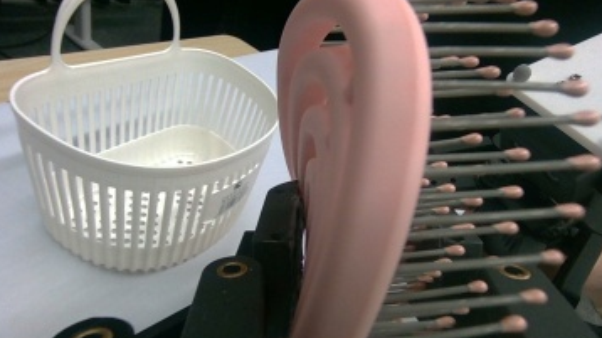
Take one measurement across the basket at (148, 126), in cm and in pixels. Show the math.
True span ≈ 16.1 cm
Edge pixels: (69, 249), (184, 49)
Apparent span = sqrt((184 - 69)^2 + (249 - 49)^2) = 231 px
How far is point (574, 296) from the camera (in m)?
0.15
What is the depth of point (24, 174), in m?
0.27
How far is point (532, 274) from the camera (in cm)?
7.1
